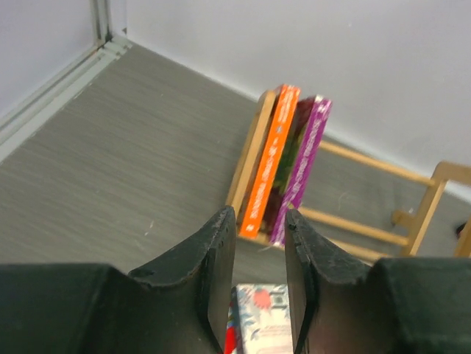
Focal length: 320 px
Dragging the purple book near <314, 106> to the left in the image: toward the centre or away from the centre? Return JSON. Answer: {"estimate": "toward the centre"}
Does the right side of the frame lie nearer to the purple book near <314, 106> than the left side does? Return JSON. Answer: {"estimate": "yes"}
